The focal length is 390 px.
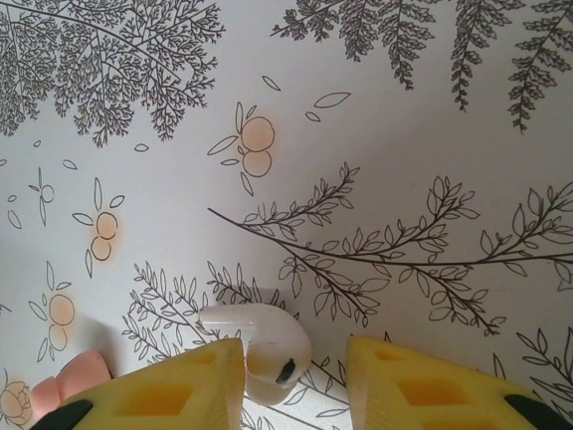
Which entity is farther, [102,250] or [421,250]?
[102,250]

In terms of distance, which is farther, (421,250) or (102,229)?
(102,229)

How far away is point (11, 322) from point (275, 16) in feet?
0.480

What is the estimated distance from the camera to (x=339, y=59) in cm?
9.6

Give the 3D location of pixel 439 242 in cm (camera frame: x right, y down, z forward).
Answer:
(3.5, 0.6, 8.7)

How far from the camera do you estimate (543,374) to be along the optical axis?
8.0 centimetres

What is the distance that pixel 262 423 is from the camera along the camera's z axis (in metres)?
0.106

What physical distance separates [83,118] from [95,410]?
10.4 cm

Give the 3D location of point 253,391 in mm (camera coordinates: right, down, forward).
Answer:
(-9, 45, 100)

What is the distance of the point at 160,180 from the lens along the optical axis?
0.391ft

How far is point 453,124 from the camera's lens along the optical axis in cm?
8.6

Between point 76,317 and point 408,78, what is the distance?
12.9 centimetres

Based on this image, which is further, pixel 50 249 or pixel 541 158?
pixel 50 249

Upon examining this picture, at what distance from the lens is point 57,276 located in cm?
13.8

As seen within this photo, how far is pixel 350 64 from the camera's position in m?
0.095

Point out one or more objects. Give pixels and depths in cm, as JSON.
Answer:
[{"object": "white earbud", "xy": [263, 341], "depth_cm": 9.6}]

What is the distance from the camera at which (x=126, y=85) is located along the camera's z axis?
0.125 m

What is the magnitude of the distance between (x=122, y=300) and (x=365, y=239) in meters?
0.081
